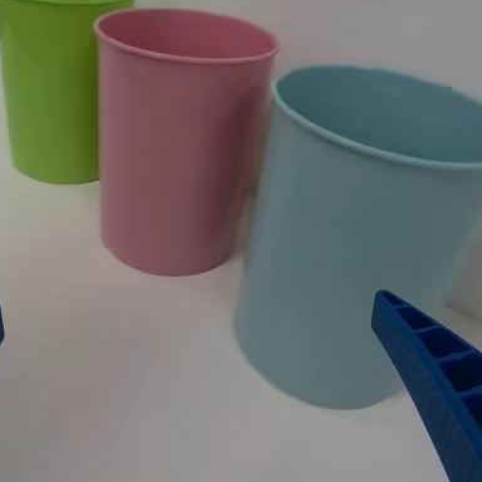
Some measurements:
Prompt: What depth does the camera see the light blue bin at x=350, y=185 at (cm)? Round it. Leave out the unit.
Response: 28

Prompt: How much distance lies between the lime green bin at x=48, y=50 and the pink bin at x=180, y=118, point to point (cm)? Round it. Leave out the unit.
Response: 21

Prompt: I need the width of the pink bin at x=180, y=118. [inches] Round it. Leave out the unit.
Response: 6

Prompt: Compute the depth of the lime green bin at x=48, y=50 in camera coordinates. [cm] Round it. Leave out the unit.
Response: 52

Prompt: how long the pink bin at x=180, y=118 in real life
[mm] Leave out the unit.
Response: 264

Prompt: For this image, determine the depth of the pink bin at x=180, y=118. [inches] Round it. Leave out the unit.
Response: 16

